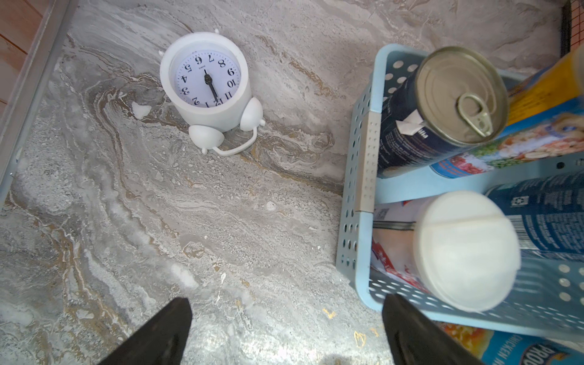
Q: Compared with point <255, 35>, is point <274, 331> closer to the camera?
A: Yes
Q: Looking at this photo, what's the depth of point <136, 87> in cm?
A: Point <136, 87> sits about 23.5 cm away.
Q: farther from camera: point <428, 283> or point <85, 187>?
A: I'd go with point <85, 187>.
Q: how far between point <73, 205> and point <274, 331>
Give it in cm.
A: Around 24.2 cm.
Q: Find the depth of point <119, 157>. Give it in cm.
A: The depth is 22.2 cm.
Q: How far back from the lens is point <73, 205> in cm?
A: I'd say 21.0 cm.
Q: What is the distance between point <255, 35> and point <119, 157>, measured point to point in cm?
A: approx 21.1 cm
